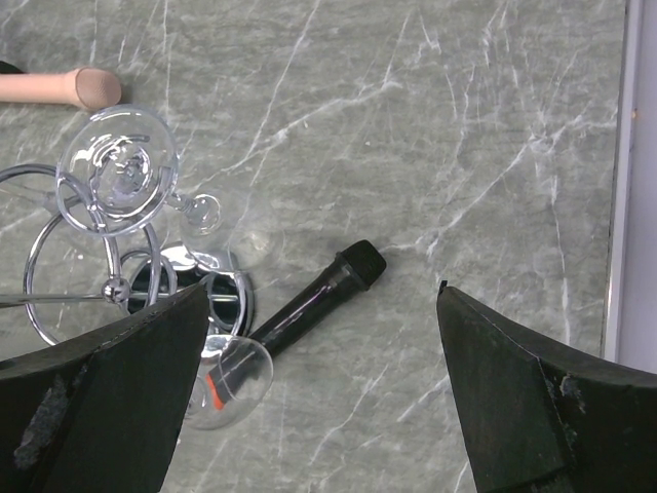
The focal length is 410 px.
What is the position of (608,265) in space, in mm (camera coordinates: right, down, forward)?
(283, 22, 415)

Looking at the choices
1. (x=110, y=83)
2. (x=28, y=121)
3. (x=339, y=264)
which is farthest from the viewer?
(x=28, y=121)

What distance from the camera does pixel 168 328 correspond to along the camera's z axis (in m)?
0.114

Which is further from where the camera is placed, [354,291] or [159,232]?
[159,232]

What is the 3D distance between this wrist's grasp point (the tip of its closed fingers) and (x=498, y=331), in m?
0.069

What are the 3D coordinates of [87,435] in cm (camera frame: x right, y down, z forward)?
(-4.9, 3.8, 7.8)

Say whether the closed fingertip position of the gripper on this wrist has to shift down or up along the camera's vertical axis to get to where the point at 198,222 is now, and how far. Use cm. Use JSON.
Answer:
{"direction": "up", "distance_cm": 3.4}

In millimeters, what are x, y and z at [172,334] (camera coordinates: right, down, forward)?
(-47, 26, 117)

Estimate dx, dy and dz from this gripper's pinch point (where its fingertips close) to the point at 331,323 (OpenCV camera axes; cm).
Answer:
(0.0, 6.7, 28.9)

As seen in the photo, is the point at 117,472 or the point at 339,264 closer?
the point at 117,472

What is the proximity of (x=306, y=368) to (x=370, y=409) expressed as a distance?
0.079 meters

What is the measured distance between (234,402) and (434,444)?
0.214m

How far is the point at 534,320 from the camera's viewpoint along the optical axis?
1.362 ft

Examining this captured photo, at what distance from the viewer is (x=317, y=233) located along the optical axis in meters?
0.454

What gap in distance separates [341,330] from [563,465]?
0.374m

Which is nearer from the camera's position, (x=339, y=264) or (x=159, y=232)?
(x=339, y=264)

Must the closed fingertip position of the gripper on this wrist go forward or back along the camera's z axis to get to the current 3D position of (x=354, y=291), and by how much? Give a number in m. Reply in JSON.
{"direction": "forward", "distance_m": 0.256}

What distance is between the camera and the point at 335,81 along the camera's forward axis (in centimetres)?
47.6

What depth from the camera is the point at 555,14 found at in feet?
1.499

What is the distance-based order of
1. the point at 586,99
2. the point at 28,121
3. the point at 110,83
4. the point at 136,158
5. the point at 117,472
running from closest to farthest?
1. the point at 117,472
2. the point at 136,158
3. the point at 586,99
4. the point at 110,83
5. the point at 28,121

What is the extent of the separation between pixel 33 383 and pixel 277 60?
1.609 feet

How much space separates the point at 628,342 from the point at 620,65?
300 millimetres

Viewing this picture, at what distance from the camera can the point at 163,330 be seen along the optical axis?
111 mm

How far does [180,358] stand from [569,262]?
1.365 feet

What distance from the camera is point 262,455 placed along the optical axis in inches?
16.84

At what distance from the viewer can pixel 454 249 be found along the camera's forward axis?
43.4cm

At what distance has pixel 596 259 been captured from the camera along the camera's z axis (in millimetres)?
416
